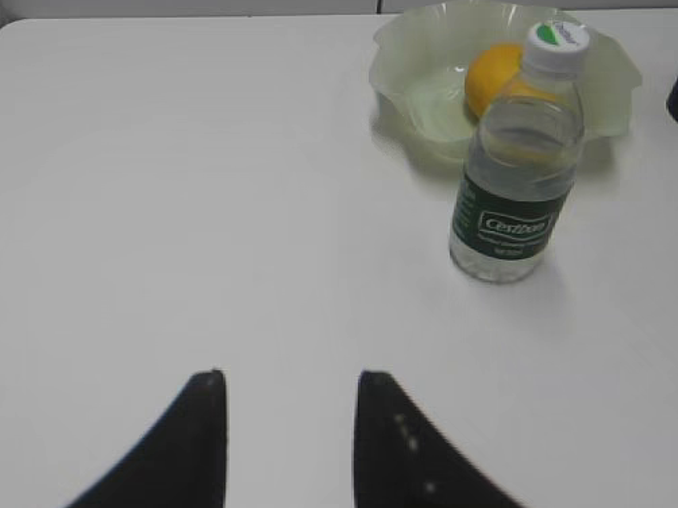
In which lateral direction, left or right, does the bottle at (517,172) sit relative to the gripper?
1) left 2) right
2
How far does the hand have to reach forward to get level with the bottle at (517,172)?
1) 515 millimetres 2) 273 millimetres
2
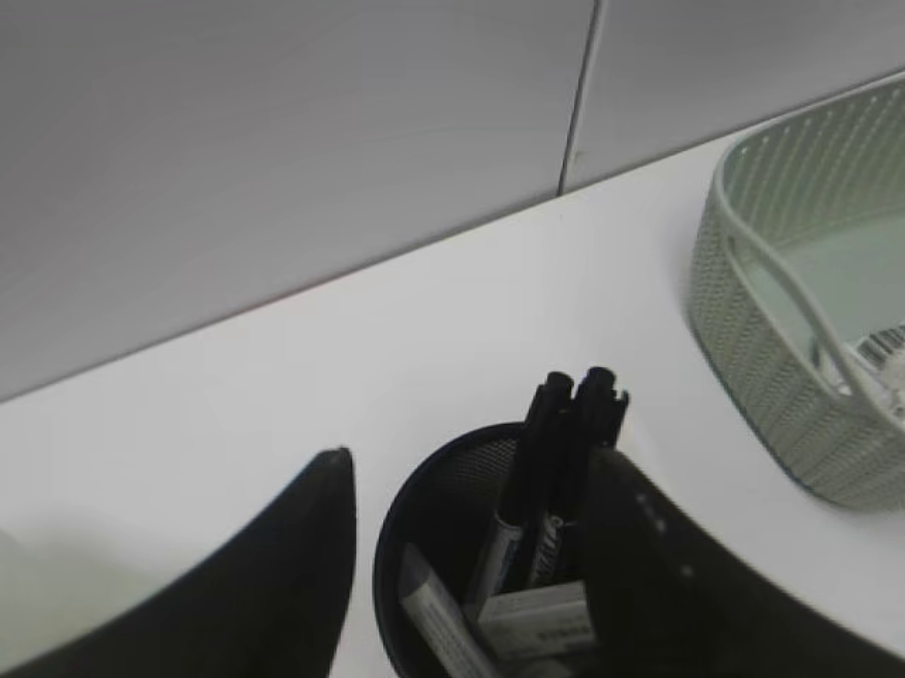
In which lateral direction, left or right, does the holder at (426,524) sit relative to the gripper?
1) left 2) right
1
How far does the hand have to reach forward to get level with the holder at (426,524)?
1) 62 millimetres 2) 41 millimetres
1
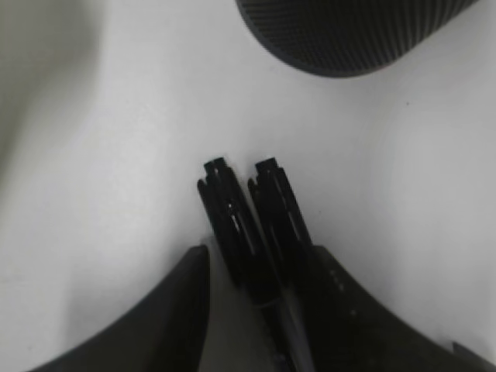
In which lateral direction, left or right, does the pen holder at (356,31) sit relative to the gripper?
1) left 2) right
2
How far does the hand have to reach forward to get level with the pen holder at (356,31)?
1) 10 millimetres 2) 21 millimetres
1
